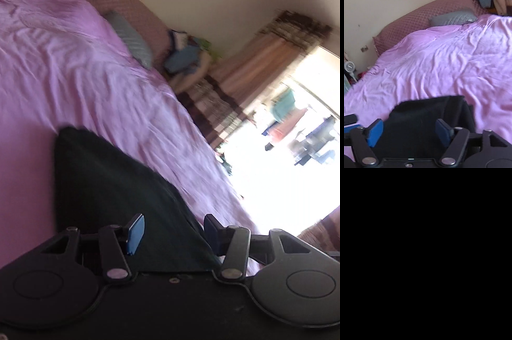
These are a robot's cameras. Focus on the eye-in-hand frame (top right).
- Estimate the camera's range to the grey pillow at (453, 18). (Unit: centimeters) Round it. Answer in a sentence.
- The z-distance from the camera to the grey pillow at (453, 18) is 152 cm.
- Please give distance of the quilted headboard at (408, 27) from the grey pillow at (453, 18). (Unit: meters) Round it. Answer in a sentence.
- The segment joining the quilted headboard at (408, 27) and the grey pillow at (453, 18) has a length of 0.73 m.
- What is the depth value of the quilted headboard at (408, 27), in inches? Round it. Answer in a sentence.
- The z-distance from the camera to the quilted headboard at (408, 27) is 75 in.
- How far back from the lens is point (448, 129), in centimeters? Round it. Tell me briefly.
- Point (448, 129) sits 10 cm from the camera.
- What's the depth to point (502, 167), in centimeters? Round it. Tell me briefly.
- The z-distance from the camera to point (502, 167) is 5 cm.
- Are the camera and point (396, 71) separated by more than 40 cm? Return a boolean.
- True
